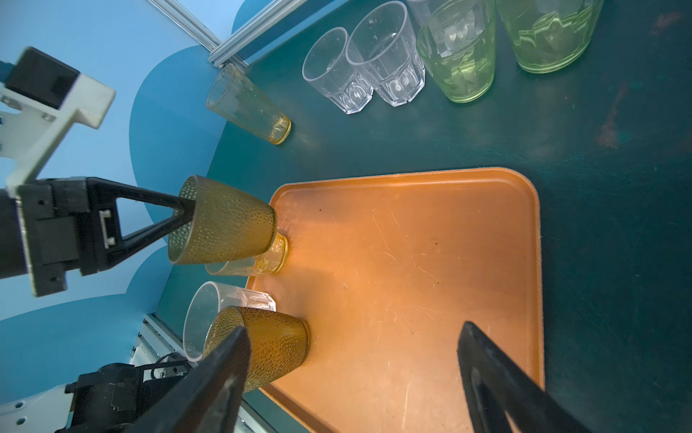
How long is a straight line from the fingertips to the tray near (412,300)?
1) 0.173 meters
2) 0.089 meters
1
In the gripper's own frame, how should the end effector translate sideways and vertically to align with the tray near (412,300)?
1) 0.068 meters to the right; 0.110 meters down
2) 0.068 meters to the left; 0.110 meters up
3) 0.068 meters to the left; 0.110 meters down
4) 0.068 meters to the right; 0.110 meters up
1
